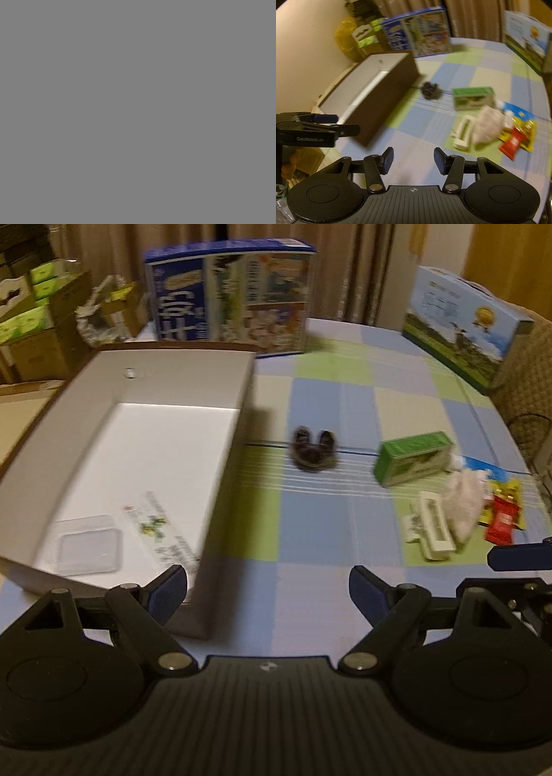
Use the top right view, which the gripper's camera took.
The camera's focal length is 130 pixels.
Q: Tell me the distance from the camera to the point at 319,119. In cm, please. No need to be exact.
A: Around 21 centimetres
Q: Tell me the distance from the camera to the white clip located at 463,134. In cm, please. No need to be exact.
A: Around 27 centimetres
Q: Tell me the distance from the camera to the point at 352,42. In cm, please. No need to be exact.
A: Around 127 centimetres
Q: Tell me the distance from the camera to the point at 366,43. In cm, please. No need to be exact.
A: Around 110 centimetres
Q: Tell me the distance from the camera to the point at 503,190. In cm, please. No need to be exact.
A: Around 5 centimetres
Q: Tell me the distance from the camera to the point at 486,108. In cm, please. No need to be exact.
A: Around 23 centimetres
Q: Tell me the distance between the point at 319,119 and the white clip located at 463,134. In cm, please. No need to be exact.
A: Around 30 centimetres
